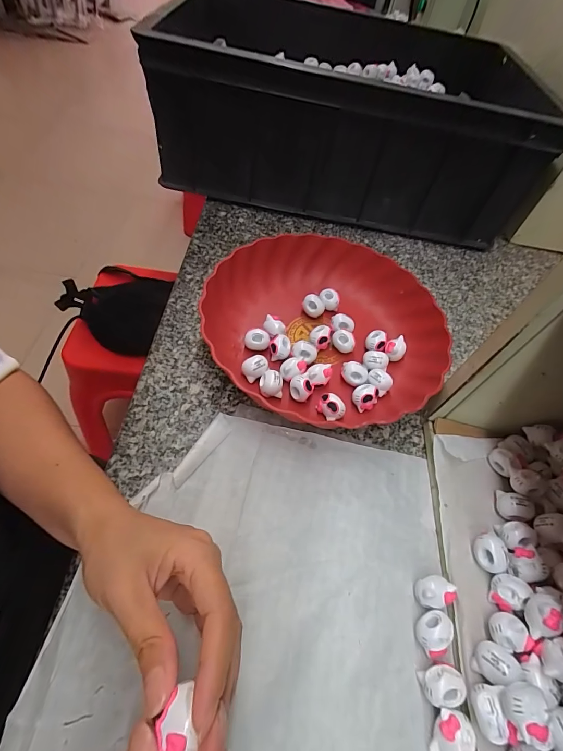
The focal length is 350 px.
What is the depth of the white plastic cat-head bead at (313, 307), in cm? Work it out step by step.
Edges: (313, 293), (313, 318)
Actual size: about 2.8 cm
Size in pixels = 318 - 293 = 25 px
Depth = focal length * actual size / size in pixels = 350 * 2.8 / 25 = 39.2 cm
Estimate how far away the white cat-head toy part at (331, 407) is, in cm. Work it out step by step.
Edges: (316, 407), (345, 407)
Actual size: about 2.6 cm
Size in pixels = 345 - 316 = 29 px
Depth = focal length * actual size / size in pixels = 350 * 2.6 / 29 = 31.4 cm
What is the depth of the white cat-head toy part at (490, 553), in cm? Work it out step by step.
Edges: (491, 531), (491, 574)
Actual size: about 3.2 cm
Size in pixels = 574 - 531 = 43 px
Depth = focal length * actual size / size in pixels = 350 * 3.2 / 43 = 26.0 cm
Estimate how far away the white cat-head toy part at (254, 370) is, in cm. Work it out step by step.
Edges: (244, 376), (266, 358)
Actual size: about 2.7 cm
Size in pixels = sqrt((266 - 244)^2 + (376 - 358)^2) = 28 px
Depth = focal length * actual size / size in pixels = 350 * 2.7 / 28 = 33.8 cm
